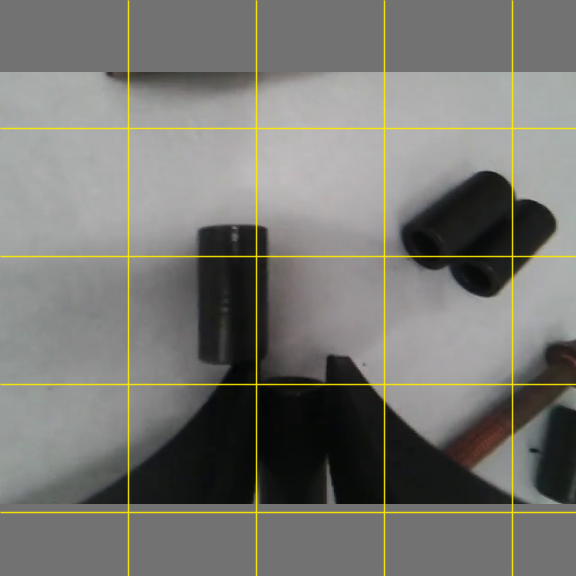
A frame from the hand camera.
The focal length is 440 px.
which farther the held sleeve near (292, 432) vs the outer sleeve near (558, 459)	outer sleeve
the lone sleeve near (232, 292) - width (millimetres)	17
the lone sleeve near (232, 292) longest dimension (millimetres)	33
